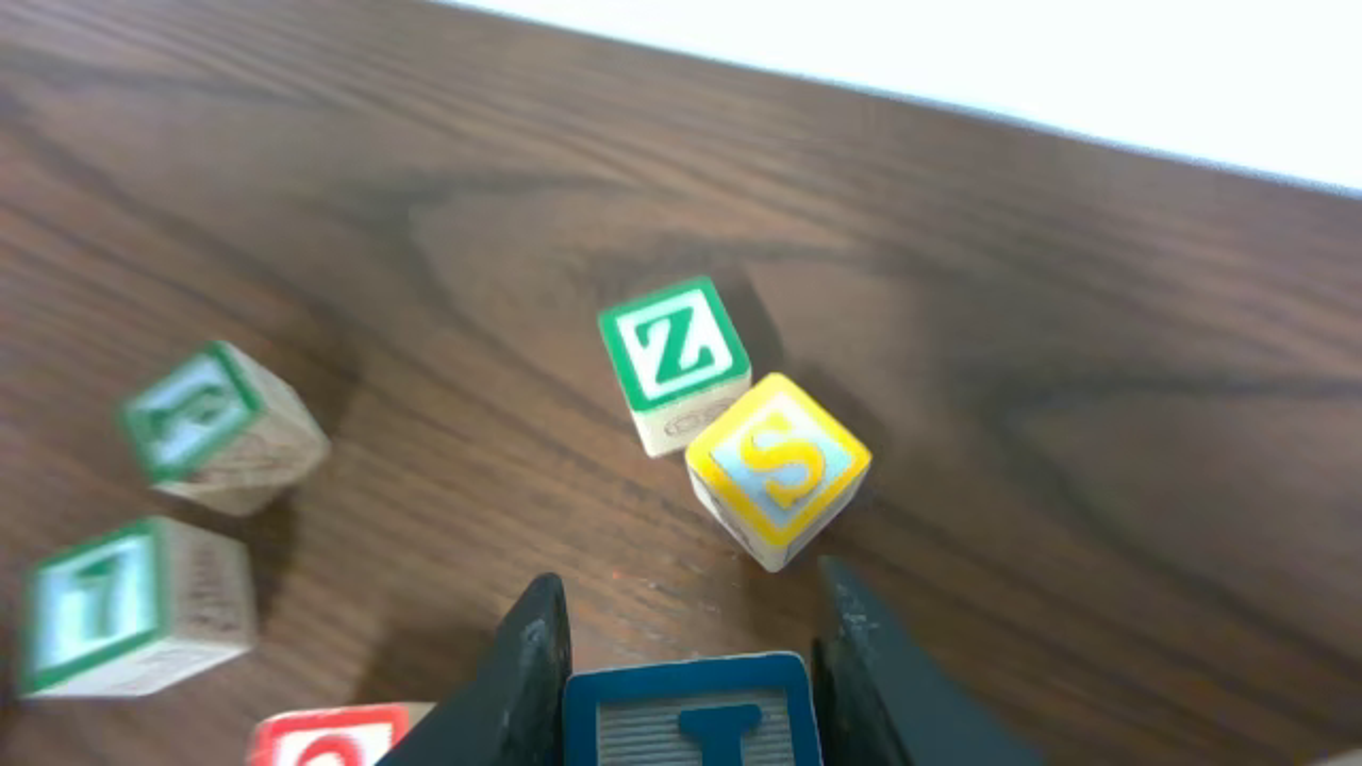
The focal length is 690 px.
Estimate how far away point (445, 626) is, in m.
0.171
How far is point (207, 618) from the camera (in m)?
0.160
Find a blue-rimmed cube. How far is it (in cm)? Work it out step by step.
Location: (716, 711)
Opposite edges: (565, 709), (811, 709)
Size in the image = 811 - 565 = 246 px
Real size: about 2.7 cm
Depth = focal length * real size / size in the image = 690 * 2.7 / 246 = 7.6 cm
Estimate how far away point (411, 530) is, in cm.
18.3
